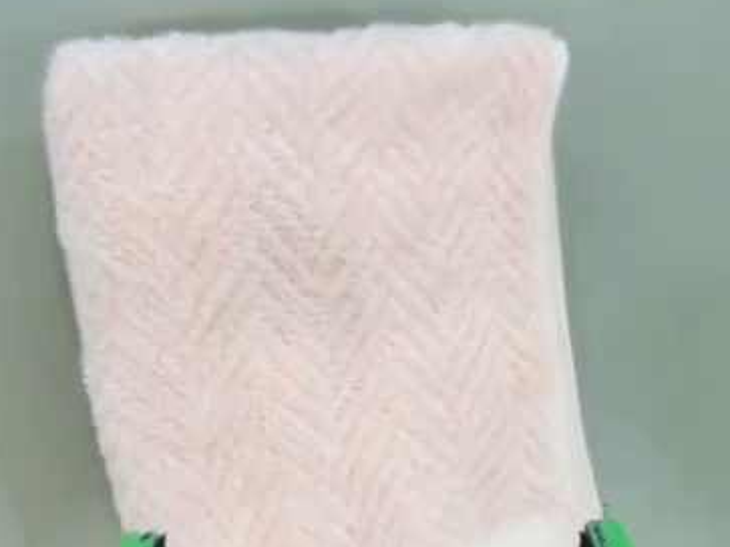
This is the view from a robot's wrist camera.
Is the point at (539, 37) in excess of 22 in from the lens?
nope
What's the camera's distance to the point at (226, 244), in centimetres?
The camera is separated from the point at (226, 244) by 23.8 cm.
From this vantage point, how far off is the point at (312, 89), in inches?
From the viewpoint of this photo, the point at (312, 89) is 9.7 in away.
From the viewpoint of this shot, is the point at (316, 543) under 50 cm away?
yep
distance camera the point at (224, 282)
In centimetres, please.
Along the camera's viewing axis, the point at (224, 282) is 23.7 cm out.
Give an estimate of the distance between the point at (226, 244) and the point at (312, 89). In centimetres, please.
Going straight from the point at (226, 244) to the point at (312, 89) covers 6.1 cm.
